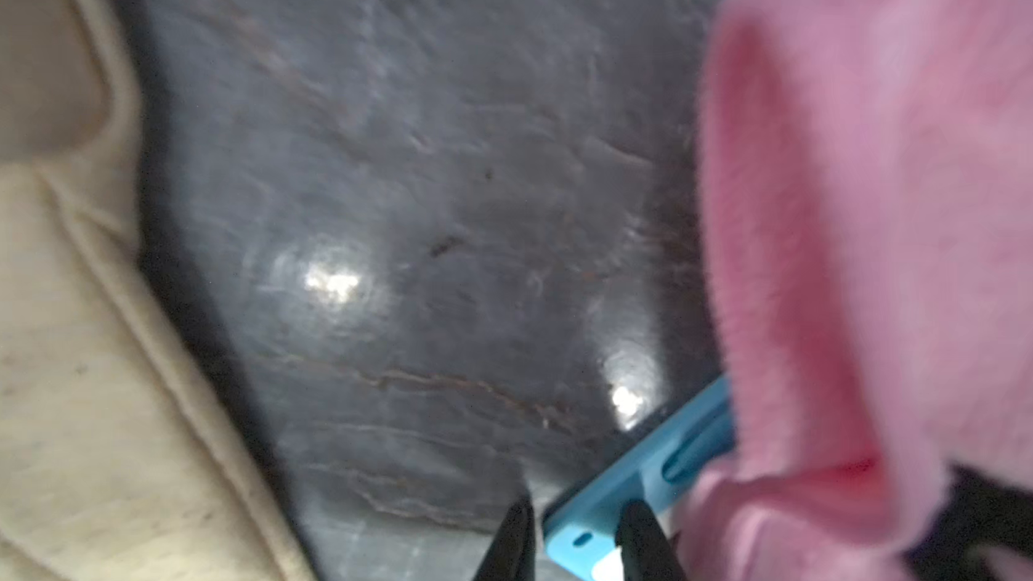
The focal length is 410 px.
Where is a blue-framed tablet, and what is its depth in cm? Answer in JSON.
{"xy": [652, 474], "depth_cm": 8.9}
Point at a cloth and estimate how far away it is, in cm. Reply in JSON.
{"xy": [139, 559], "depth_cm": 7.2}
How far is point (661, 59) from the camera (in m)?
0.06
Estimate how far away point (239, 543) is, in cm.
7.5
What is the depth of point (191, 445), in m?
0.07
